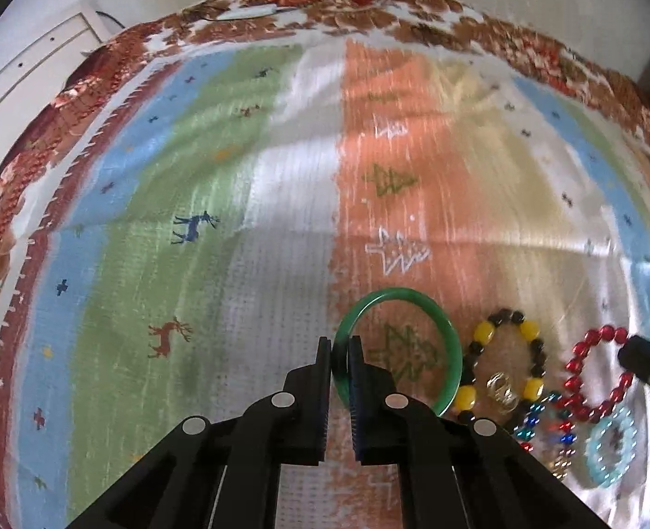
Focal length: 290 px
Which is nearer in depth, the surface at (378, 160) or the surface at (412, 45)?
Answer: the surface at (378, 160)
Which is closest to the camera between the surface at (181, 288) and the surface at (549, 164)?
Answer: the surface at (181, 288)
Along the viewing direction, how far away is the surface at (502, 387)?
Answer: 0.14 meters
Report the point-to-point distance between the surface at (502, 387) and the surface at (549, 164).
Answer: 0.26 meters
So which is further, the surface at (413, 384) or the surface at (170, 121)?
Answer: the surface at (170, 121)
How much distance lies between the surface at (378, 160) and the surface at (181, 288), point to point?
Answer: 0.18 meters
